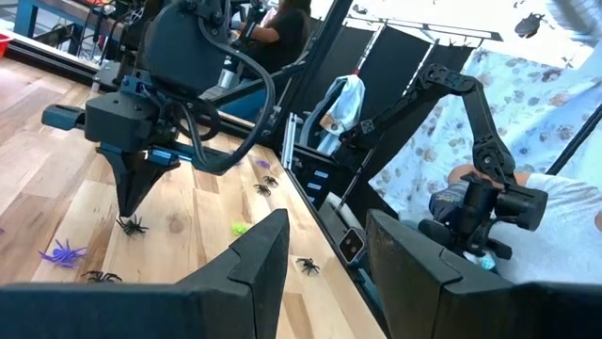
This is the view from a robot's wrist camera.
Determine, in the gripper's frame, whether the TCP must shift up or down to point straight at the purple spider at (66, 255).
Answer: Down
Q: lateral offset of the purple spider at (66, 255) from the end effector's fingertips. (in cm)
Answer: 22.3 centimetres to the left
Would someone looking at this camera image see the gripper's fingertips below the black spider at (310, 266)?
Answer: No
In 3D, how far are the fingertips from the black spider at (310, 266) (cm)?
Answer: Roughly 34.4 centimetres
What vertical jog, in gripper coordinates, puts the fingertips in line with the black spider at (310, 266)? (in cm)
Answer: 21.9 centimetres down
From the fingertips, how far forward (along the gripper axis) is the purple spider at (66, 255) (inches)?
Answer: Roughly 5.2 inches
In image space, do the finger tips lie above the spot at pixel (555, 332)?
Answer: Yes
